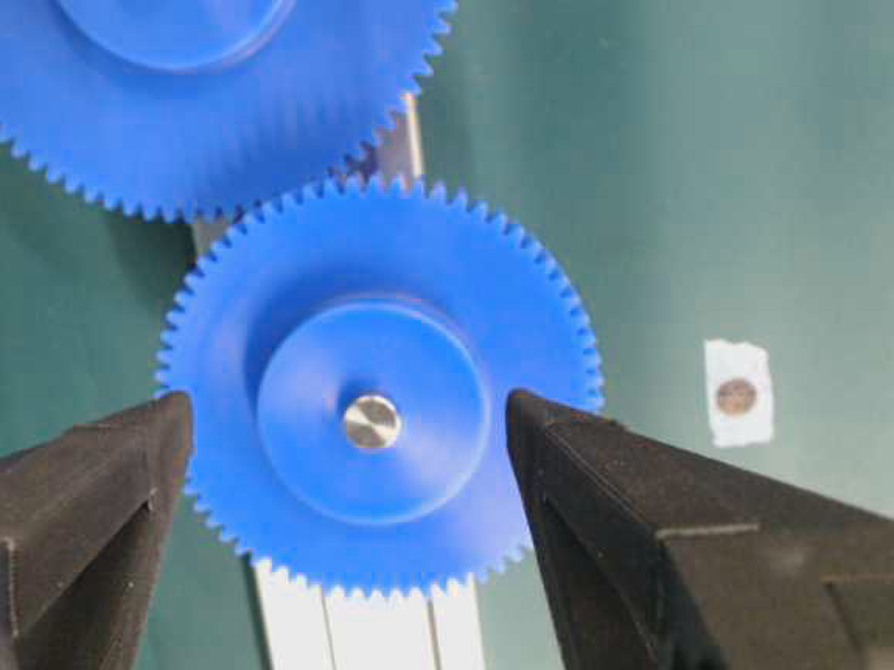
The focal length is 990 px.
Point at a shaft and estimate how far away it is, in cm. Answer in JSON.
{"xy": [373, 422], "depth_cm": 21.8}
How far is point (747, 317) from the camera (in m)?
0.291
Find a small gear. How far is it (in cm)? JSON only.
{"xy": [378, 390], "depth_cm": 21.9}
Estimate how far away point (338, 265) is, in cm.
22.1
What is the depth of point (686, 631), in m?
0.096
